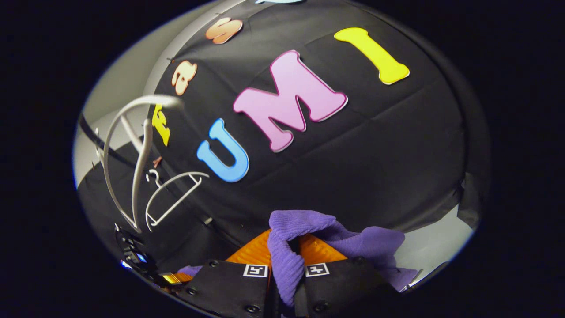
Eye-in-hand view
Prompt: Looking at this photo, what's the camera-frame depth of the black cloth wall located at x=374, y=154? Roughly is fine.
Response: about 396 mm

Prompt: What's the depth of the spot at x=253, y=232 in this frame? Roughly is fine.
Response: about 869 mm

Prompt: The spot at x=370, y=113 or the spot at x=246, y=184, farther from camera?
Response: the spot at x=246, y=184

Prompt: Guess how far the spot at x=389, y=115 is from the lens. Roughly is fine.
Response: about 329 mm

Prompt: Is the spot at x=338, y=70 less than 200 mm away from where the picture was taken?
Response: nope

